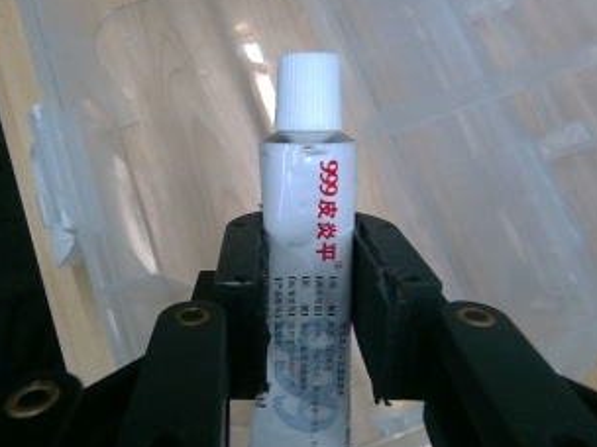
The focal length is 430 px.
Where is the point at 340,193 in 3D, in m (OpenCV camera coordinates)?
(0.009, -0.006, 0.090)

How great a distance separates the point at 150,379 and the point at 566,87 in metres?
0.347

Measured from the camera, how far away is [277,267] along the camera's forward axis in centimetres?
9.1

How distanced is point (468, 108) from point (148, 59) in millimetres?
227

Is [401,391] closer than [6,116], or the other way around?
[401,391]

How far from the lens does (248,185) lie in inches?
11.13

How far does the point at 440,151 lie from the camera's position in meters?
0.295

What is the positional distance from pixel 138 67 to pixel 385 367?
11.27 inches

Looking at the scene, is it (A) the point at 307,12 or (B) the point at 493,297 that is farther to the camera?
(A) the point at 307,12

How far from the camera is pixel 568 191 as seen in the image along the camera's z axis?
29.4 centimetres

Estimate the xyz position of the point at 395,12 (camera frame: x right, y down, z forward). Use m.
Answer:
(0.070, -0.154, 0.314)

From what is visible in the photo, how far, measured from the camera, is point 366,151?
29.2cm

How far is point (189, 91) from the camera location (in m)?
0.293

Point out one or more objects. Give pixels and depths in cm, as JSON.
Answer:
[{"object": "white cap", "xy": [307, 81], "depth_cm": 9.3}, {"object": "white ointment tube", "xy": [307, 232], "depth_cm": 9.0}]

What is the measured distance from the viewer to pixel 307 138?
0.092 metres

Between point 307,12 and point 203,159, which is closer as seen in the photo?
point 203,159

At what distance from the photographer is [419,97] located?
30.2cm
